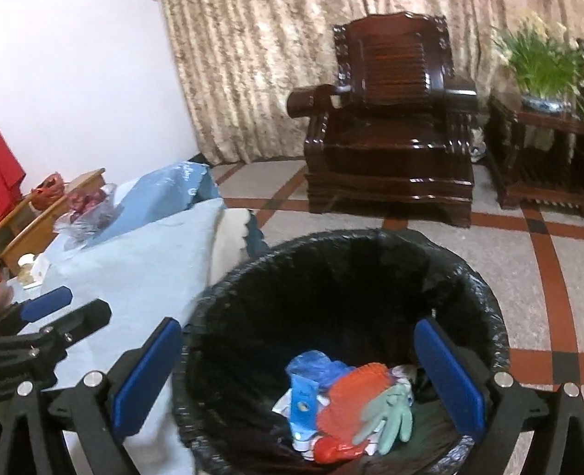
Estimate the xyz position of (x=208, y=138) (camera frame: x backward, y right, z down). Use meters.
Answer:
(-2.483, -0.793, -0.936)

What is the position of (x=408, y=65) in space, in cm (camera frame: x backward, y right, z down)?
(-129.4, 65.3, -98.3)

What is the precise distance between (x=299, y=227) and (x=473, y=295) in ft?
3.84

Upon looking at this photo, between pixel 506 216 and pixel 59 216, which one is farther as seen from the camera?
pixel 59 216

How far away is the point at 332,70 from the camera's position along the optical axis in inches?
66.35

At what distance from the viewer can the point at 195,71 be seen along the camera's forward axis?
2098mm

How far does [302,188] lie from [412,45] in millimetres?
1122

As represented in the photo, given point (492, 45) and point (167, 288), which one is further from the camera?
point (492, 45)

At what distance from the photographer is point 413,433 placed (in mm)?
283

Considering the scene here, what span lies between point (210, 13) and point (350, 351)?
2.50 meters

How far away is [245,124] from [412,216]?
1.64 metres

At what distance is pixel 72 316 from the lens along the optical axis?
127 mm

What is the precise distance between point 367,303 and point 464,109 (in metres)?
0.90

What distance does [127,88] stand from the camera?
5.805 ft

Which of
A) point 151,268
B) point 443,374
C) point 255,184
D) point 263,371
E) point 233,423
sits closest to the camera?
point 443,374

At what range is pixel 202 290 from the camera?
1.229ft

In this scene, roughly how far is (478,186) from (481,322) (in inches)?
55.76

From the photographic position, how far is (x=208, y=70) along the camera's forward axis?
2045 mm

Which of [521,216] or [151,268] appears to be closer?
[151,268]

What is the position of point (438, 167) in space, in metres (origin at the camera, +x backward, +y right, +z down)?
(-1.017, 0.595, -0.287)

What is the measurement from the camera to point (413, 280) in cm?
31.8

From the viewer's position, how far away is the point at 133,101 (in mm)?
1843

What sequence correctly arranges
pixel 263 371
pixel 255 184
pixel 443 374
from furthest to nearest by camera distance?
pixel 255 184 → pixel 263 371 → pixel 443 374
